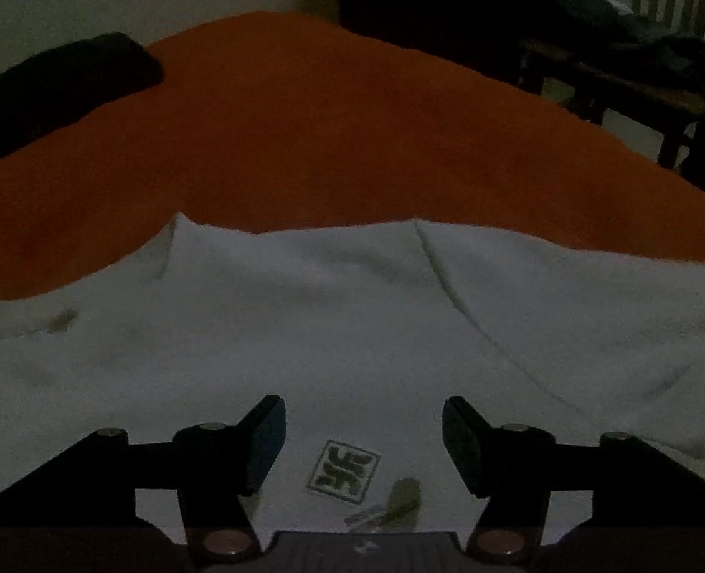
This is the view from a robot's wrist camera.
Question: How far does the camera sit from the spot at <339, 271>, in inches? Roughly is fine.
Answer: It's roughly 9 in from the lens.

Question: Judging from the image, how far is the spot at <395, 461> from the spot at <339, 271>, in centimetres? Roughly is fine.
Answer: Somewhere around 11 cm.

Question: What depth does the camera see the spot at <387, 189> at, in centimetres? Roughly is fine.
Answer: Somewhere near 31 cm.

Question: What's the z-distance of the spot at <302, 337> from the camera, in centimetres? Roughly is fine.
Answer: Depth: 21 cm.

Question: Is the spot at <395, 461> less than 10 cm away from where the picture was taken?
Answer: no

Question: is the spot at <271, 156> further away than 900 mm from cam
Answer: no

